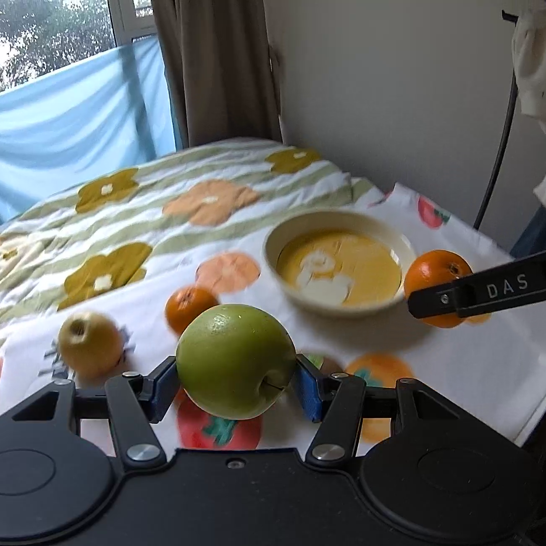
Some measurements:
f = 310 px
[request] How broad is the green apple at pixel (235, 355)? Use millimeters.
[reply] 49 millimeters
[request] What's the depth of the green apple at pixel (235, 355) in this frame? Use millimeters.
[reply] 119 millimeters
